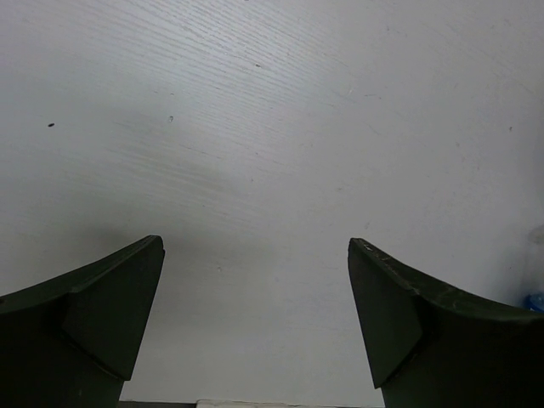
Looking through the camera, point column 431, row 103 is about 30.0 cm away.
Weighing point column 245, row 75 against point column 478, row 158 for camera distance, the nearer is point column 245, row 75.
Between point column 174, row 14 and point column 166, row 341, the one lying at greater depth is point column 166, row 341.
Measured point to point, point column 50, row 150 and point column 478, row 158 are 37.6 cm apart.
